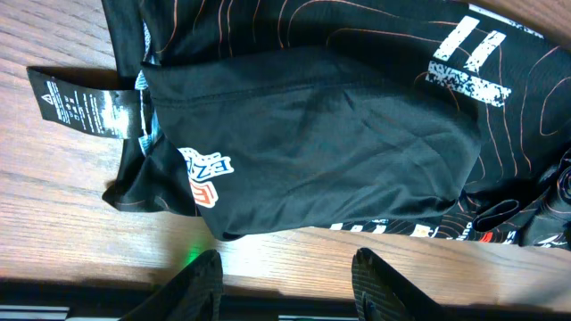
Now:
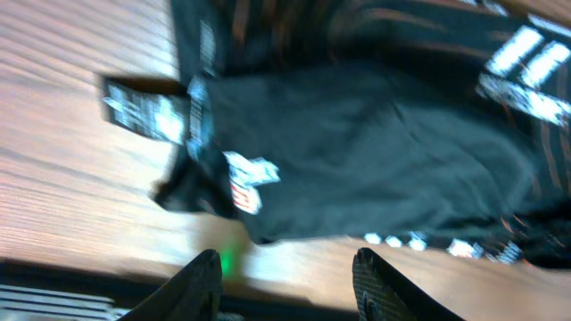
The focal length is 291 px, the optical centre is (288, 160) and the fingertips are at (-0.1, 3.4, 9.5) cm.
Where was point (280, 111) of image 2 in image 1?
[230, 101]
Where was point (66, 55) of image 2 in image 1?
out of view
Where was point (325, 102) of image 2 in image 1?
[274, 91]
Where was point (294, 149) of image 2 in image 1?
[247, 139]
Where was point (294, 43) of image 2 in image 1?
[234, 28]
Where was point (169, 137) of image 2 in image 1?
[114, 133]
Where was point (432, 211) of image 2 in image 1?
[390, 196]
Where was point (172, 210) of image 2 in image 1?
[127, 210]
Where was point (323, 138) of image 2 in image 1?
[275, 127]
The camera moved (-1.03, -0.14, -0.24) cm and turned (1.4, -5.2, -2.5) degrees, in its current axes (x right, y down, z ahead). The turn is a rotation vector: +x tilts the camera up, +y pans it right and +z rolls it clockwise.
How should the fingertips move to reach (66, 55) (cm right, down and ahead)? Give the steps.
Match in image 1: out of view, so can't triangulate
Depth ≈ 14.3 cm
Right of the camera ≈ -11.1 cm
Down from the camera ≈ -5.3 cm
From the fingertips = (right, down, depth) − fingertips = (-11.1, -5.3, 14.3) − (-0.1, 3.4, 9.5) = (-11.0, -8.7, 4.8) cm
Between the fingers? no
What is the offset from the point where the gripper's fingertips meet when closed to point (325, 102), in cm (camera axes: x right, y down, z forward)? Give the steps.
Match in image 1: (274, 91)
Lens distortion: small
With the camera's turn undone = (274, 91) rotated by (-1.4, 5.2, 2.5) degrees = (303, 98)
Shift in x = 303 − 325 = -22 px
Pixels from centre = 303 − 288 = 15 px
Depth = (focal length × move right − pixels from centre × move ahead) ÷ shift = (291 × (-1.03) − 15 × (-0.24)) ÷ (-22) = (-299.73 − (-3.6)) ÷ (-22) = -296.13 ÷ (-22) = 13.5 cm
Right of the camera = (x − centre x) × depth ÷ focal length = (325 − 288) × 13.5 ÷ 291 = 1.7 cm
Down from the camera = (y − centre y) × depth ÷ focal length = (102 − 160) × 13.5 ÷ 291 = -2.7 cm
From the fingertips = (right, down, depth) − fingertips = (1.7, -2.7, 13.5) − (-0.1, 3.4, 9.5) = (1.8, -6.1, 4.0) cm
Between the fingers? no
